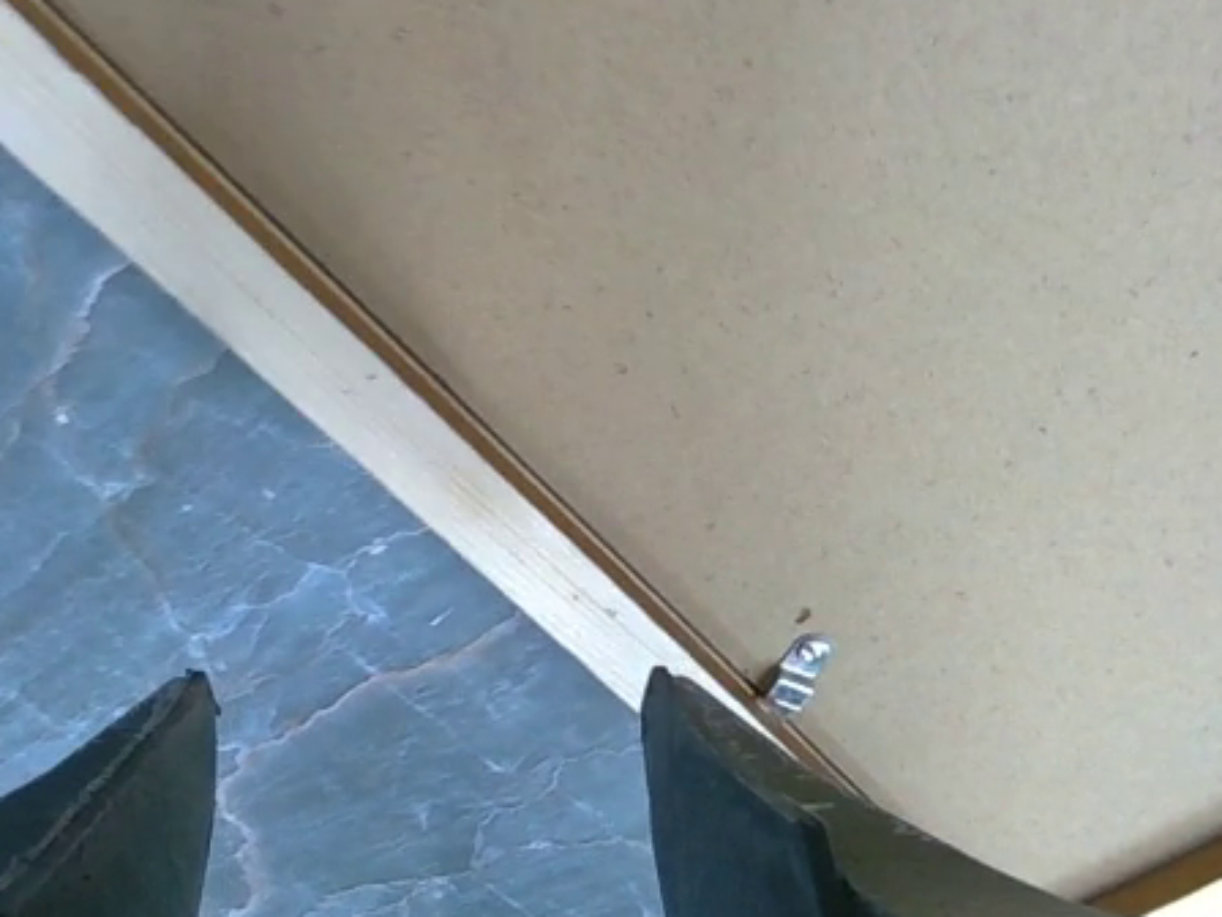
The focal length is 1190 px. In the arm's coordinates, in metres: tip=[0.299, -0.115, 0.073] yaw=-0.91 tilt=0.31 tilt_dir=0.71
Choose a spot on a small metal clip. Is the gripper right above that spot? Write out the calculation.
Small metal clip: at (808, 650)
Going straight down, the gripper lands at: (438, 506)
Offset right in the picture: about 0.070 m
Offset up in the picture: about -0.042 m
Picture right, in the arm's axes = (cos(yaw), sin(yaw)) = (cos(-0.91), sin(-0.91)) = (0.614, -0.790)
Picture up, in the arm's axes = (-sin(yaw), cos(yaw)) = (0.790, 0.614)
Move = offset right * picture right + offset up * picture up = 0.070 * (0.614, -0.790) + (-0.042) * (0.790, 0.614) = (0.010, -0.081) m
New position = tip + move = (0.299, -0.115) + (0.010, -0.081) = (0.309, -0.196) m
Length of the move = sqrt(0.010^2 + (-0.081)^2) = 0.082 m
Lined up (within 0.02 m)? 0.082 >= 0.02, so no
